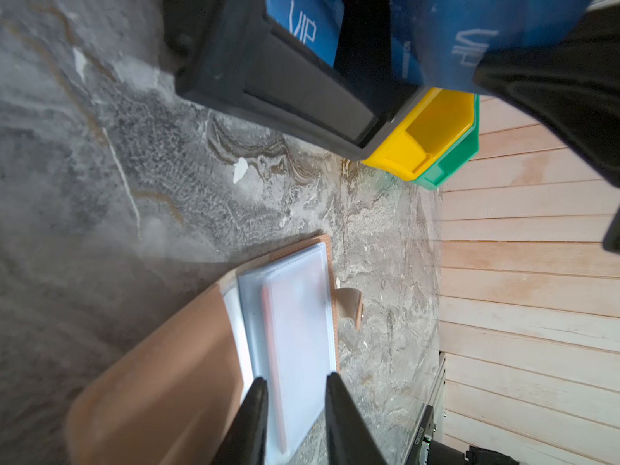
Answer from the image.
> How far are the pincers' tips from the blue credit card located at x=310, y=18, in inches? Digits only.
6
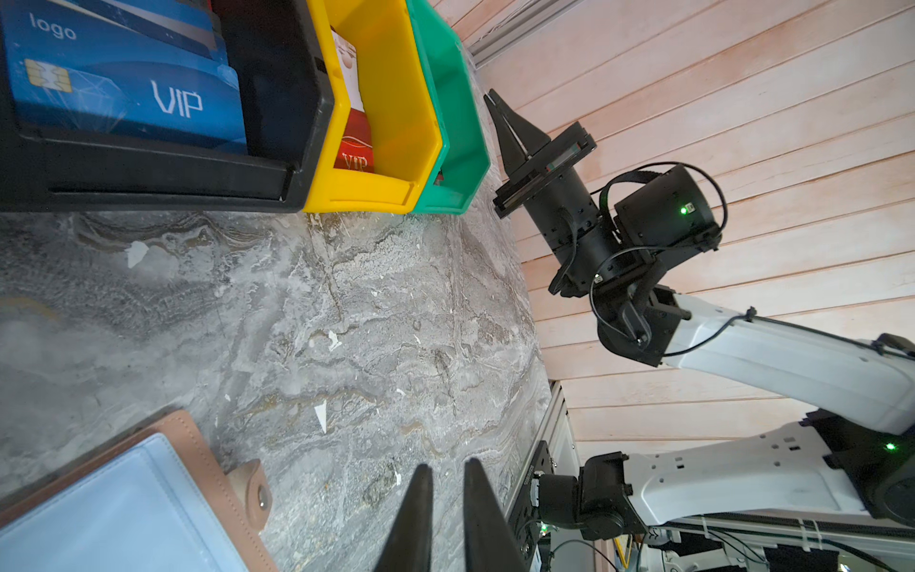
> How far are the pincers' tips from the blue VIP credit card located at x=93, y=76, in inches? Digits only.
8
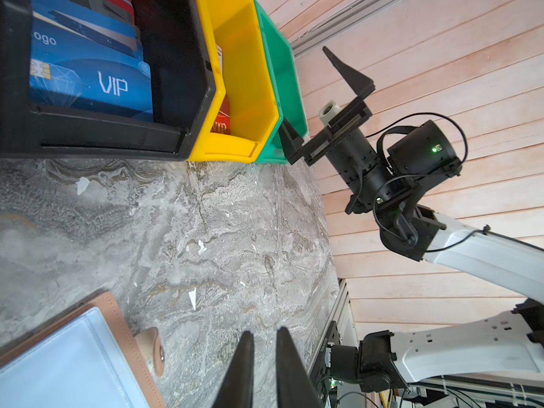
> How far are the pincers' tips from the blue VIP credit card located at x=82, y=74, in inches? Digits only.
8
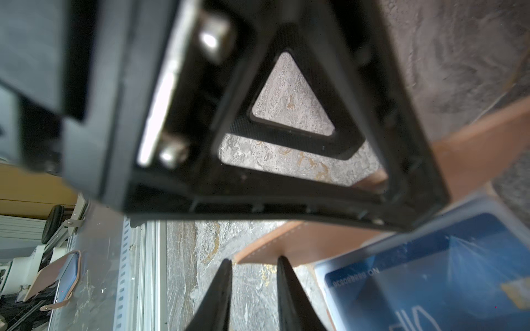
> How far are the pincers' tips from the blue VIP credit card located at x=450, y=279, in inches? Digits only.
4
